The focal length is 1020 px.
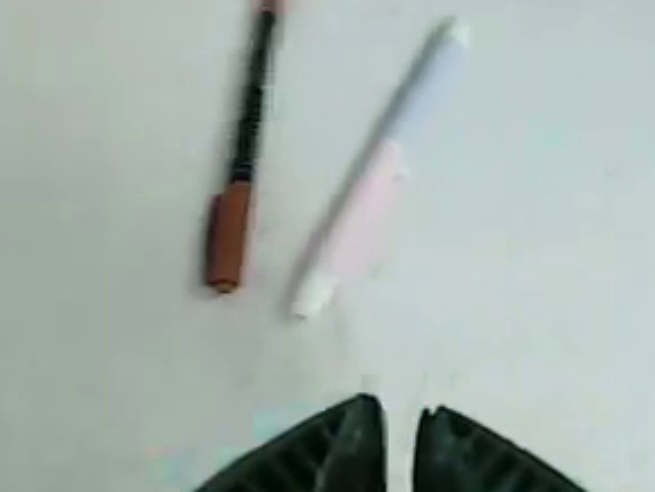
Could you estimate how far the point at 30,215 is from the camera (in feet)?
1.149

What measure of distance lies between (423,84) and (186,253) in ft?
0.339

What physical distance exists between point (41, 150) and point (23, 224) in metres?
0.027

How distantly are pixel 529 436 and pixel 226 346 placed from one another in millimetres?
102

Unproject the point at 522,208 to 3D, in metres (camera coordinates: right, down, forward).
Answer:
(0.068, -0.013, 0.350)

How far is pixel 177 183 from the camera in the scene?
35.4cm

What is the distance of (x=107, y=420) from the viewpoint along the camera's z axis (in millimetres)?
328

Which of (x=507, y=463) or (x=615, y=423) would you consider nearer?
(x=507, y=463)

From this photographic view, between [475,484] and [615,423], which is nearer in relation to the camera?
[475,484]

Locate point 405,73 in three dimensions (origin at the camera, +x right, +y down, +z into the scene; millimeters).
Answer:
(28, -62, 368)

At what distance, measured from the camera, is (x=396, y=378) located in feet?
1.086

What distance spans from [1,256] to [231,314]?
0.249 ft

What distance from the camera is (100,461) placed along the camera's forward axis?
324 millimetres

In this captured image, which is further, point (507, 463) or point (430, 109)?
point (430, 109)

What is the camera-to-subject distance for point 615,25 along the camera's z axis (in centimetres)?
37.5

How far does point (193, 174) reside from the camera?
1.165ft

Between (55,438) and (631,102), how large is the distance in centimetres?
22.7

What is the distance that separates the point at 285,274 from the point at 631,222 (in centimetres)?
12.2

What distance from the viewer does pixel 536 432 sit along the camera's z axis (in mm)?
325

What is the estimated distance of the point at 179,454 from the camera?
0.324m

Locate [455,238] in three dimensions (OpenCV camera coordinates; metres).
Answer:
(0.044, -0.003, 0.347)
